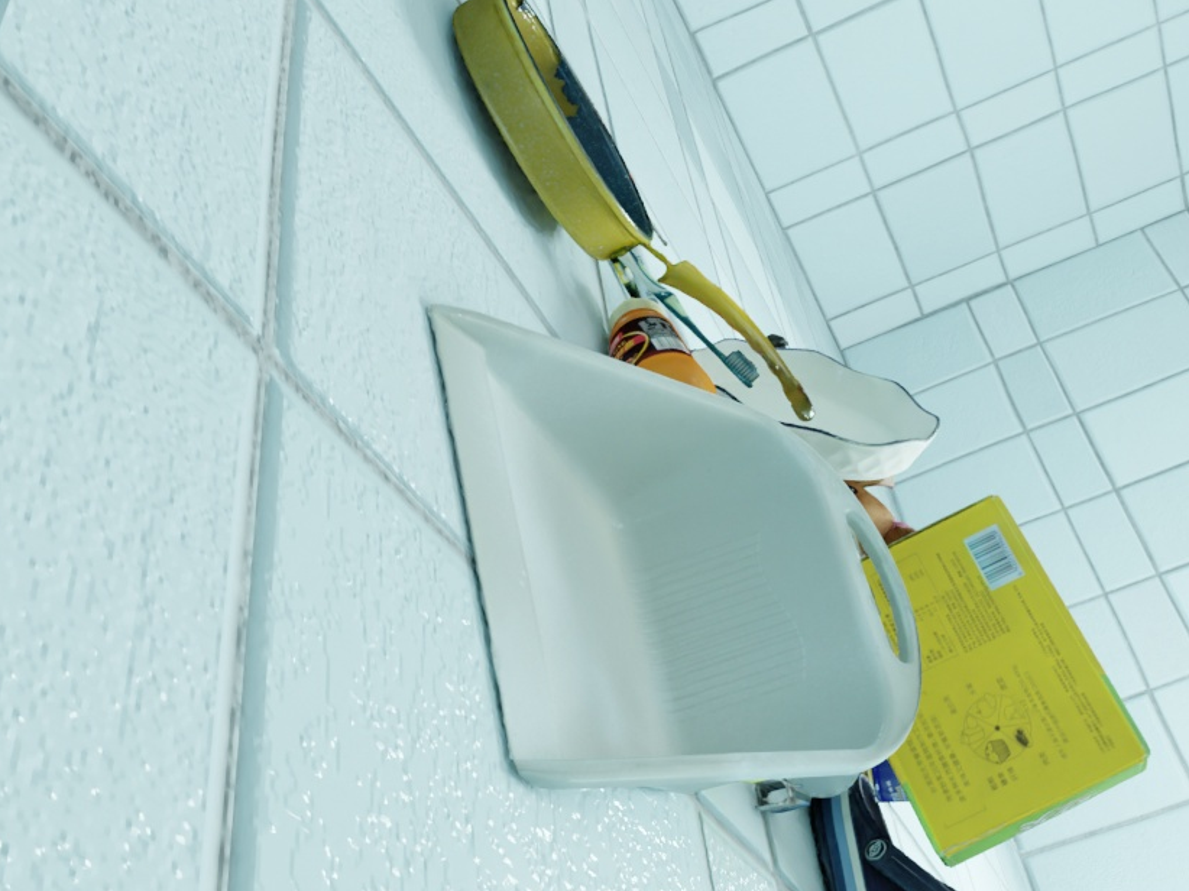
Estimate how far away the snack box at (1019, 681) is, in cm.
92.9
